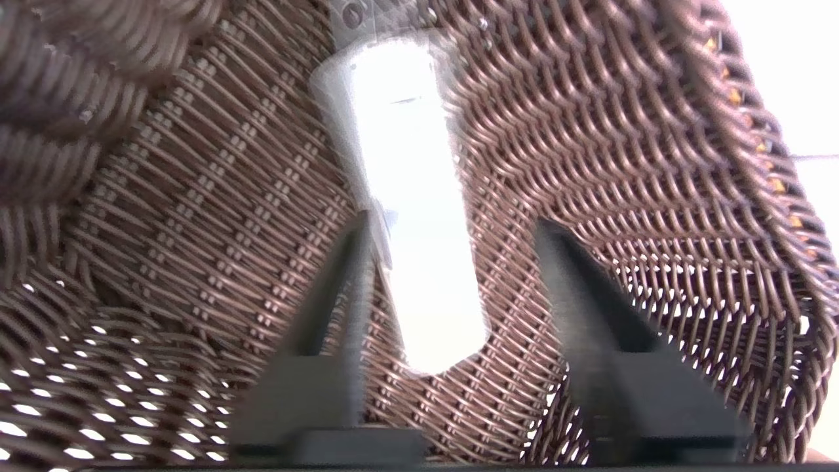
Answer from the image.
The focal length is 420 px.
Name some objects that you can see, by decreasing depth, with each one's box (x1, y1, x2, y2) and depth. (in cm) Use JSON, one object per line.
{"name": "white rectangular package", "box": [311, 32, 488, 374], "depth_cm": 14.5}
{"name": "brown wicker basket", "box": [0, 0, 839, 471], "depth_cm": 13.8}

